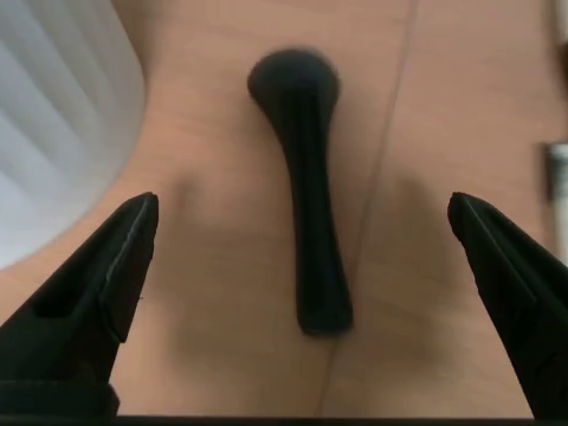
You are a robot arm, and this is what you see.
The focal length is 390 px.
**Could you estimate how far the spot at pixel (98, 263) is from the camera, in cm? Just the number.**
9.1

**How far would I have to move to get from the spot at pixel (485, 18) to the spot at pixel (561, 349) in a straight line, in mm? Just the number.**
196

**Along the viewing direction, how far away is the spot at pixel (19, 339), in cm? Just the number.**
7.2

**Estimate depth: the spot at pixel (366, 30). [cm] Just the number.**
21.2

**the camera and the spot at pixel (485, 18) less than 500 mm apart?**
yes

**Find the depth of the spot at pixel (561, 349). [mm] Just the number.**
81

